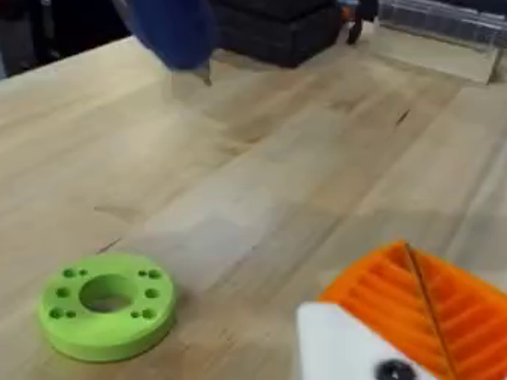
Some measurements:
> Before I do anything, I need to know how wide the lime-green disc is.
Options: 3.2 cm | 5.2 cm | 8.4 cm | 2.0 cm
8.4 cm
